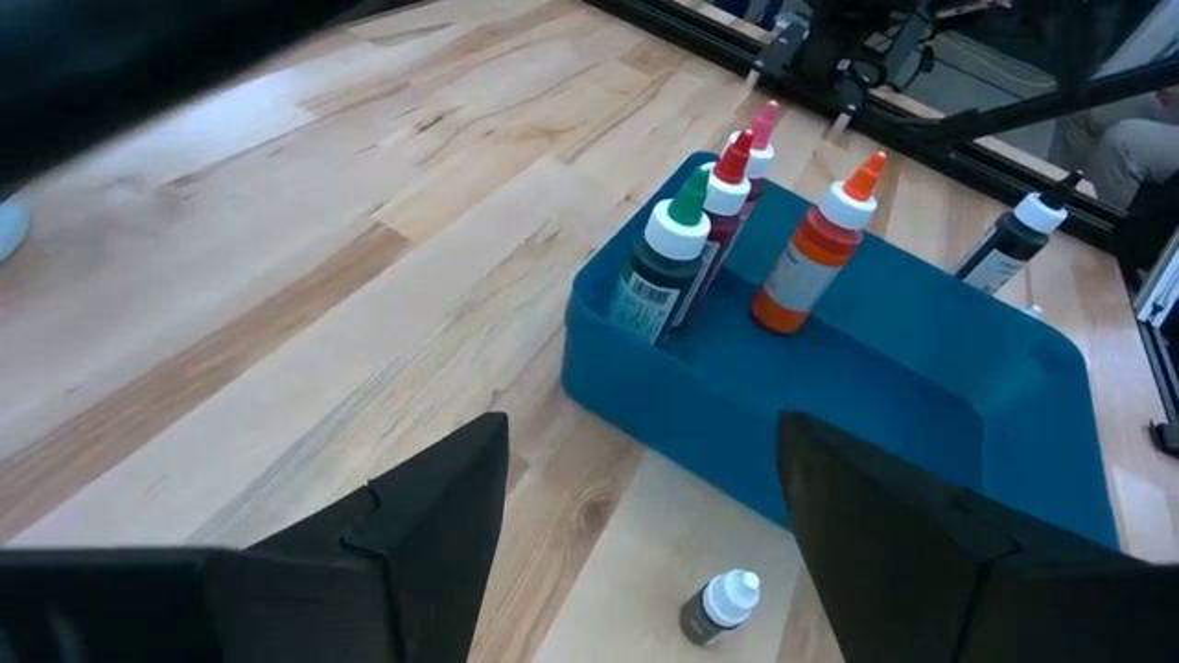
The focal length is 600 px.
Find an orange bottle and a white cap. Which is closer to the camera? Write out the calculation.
Orange bottle: pixel (829, 236), depth ≈ 32.9 cm
White cap: pixel (677, 240), depth ≈ 26.2 cm
Comparison: 26.2 < 32.9
Closer to the camera: white cap
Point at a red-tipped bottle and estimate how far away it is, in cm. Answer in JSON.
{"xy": [726, 181], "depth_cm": 29.6}
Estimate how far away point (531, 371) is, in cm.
31.4
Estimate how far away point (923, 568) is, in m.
0.066
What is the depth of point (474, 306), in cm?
33.4
